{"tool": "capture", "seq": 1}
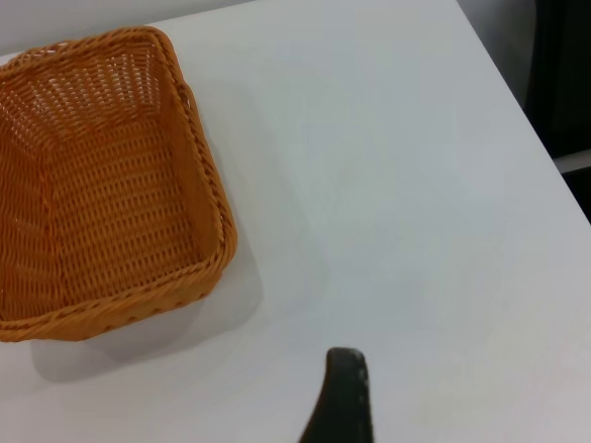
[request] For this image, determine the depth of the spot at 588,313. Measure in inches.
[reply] 19.8 in
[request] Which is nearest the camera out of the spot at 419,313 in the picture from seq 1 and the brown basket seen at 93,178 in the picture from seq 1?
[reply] the spot at 419,313 in the picture from seq 1
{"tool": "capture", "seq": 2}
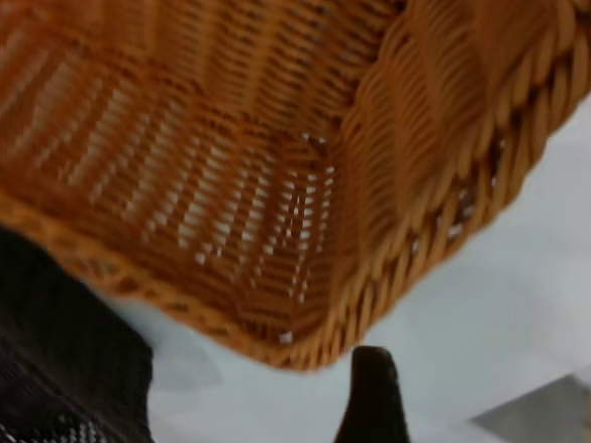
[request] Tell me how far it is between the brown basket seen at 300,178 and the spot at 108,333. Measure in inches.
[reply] 8.1 in
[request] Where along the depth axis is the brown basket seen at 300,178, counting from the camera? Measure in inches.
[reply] 11.0 in
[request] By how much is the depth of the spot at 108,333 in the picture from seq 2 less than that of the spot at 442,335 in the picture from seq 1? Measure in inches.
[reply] 3.6 in
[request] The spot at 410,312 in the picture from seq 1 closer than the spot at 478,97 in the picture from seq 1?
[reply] yes
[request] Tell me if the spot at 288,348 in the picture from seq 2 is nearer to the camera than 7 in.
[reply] no
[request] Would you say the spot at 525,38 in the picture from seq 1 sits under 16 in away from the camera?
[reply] no
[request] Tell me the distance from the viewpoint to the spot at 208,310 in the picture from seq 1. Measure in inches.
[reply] 20.9 in
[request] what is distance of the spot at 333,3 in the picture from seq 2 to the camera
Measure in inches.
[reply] 9.2 in
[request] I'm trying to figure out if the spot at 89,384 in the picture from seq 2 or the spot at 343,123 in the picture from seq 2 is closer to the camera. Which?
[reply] the spot at 343,123 in the picture from seq 2
